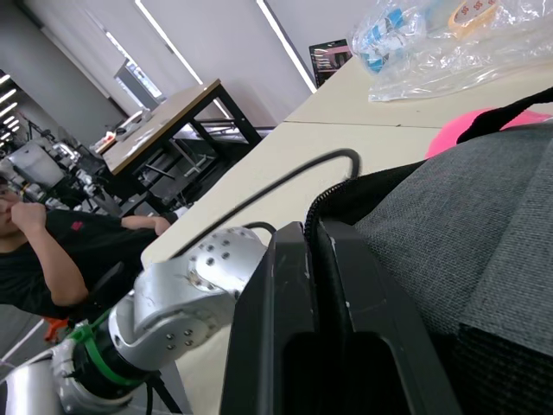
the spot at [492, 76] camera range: 39.1 cm.
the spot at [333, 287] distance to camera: 6.7 cm.
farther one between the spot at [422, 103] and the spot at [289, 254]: The spot at [422, 103].
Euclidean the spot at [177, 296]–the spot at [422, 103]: 38.8 cm.
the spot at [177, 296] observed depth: 22.3 cm.
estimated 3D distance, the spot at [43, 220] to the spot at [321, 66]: 98.8 cm.
